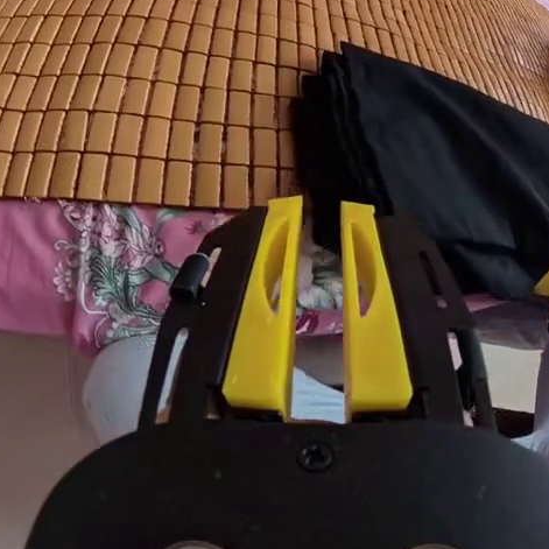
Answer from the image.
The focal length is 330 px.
farther of the spot at pixel (535, 148) and the spot at pixel (248, 356):
spot at pixel (535, 148)
deeper object, the spot at pixel (541, 340) vs the spot at pixel (149, 257):
spot at pixel (541, 340)
the spot at pixel (97, 22) vs the spot at pixel (544, 105) closest:
spot at pixel (97, 22)
depth at the spot at pixel (197, 226) (cm):
27.8
d(the spot at pixel (149, 257), the spot at pixel (197, 226)) (cm):
4.8
